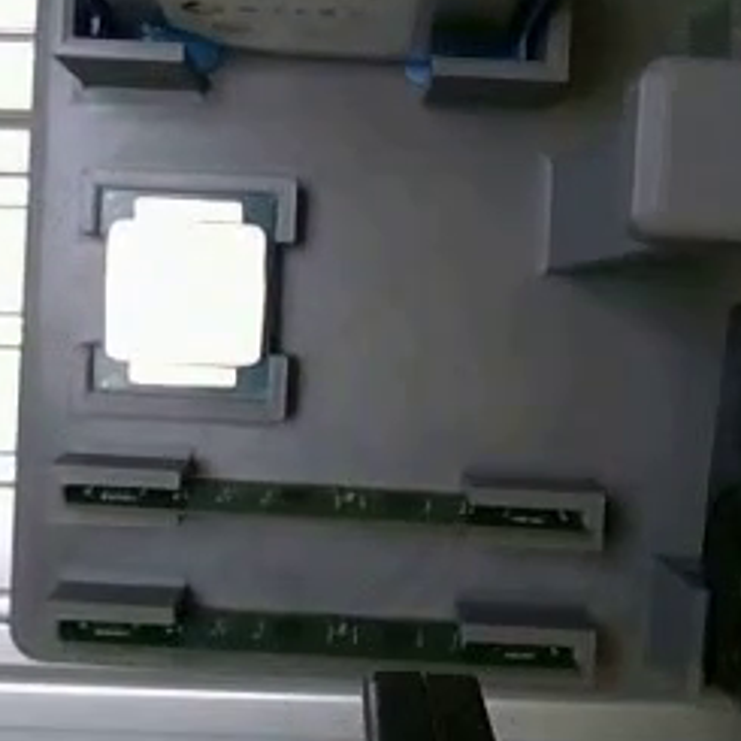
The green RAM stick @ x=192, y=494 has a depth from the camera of 32.5 cm.
